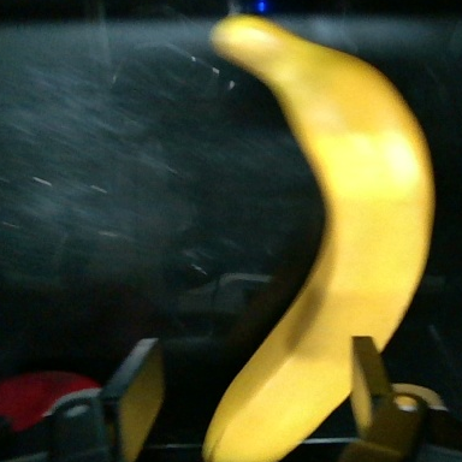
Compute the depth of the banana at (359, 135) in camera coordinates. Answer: Approx. 154 mm
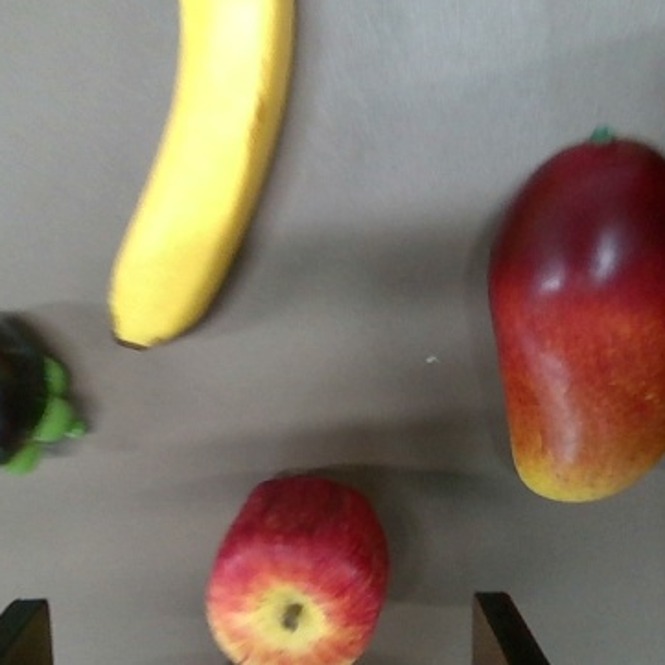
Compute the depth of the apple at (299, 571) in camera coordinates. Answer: Approx. 241 mm
